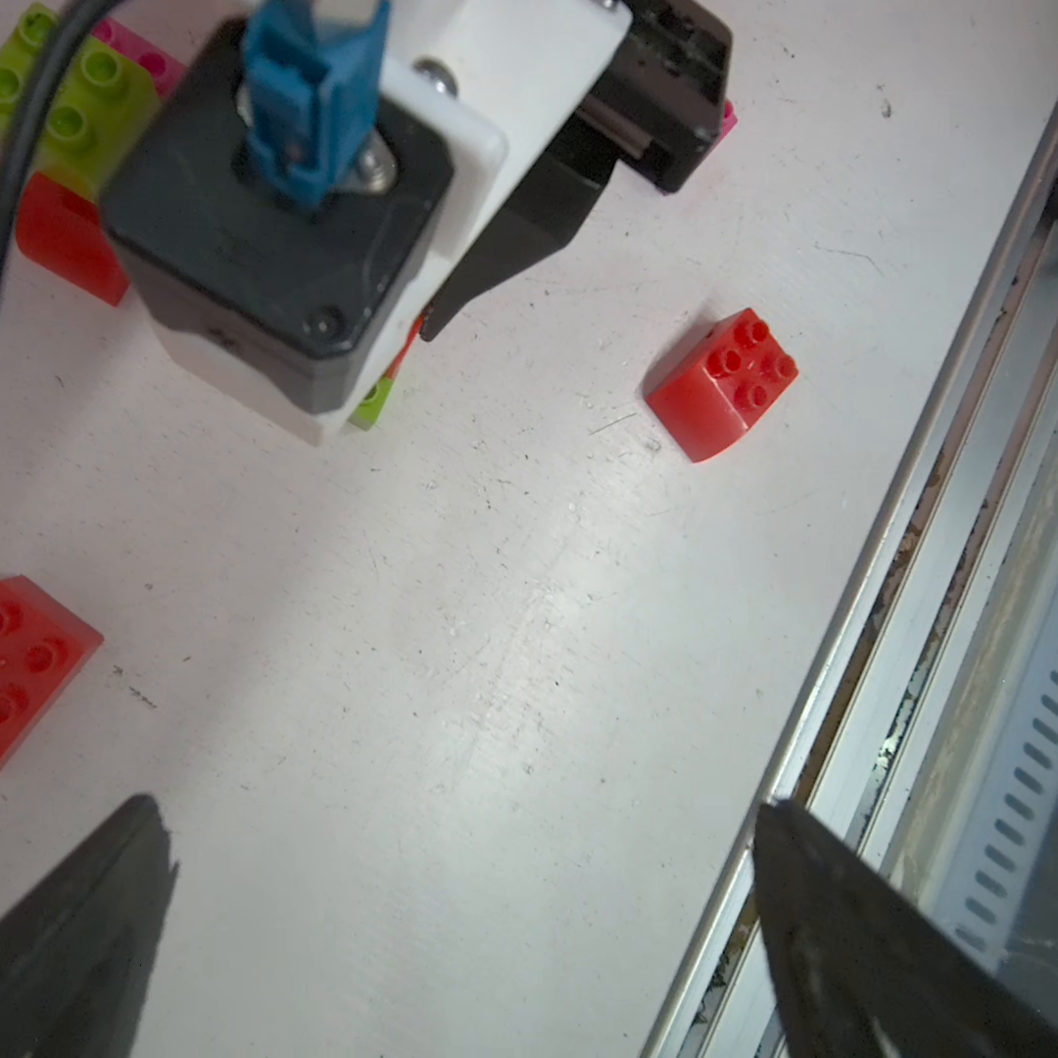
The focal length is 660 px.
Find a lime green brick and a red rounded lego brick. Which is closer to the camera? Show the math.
Lime green brick: pixel (107, 100), depth ≈ 16.5 cm
Red rounded lego brick: pixel (727, 382), depth ≈ 24.3 cm
Depths: 16.5 < 24.3
Closer: lime green brick
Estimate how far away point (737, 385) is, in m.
0.24
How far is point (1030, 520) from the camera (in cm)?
29.3
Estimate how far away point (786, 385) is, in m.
0.25
